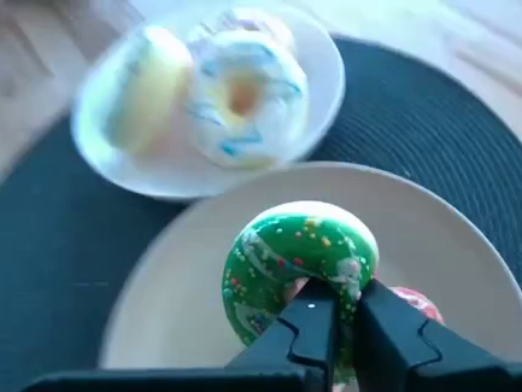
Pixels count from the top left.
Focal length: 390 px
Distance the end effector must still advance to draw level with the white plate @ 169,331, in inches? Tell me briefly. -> About 3.0 inches.
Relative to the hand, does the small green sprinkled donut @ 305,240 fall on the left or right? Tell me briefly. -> From what I can see, left.
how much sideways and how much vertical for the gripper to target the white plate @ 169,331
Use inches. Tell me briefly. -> 3.3 inches left and 2.9 inches down, then it's aligned.
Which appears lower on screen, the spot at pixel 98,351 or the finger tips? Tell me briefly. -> In the image, the spot at pixel 98,351 appears lower than the finger tips.
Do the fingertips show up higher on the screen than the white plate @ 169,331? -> Yes.
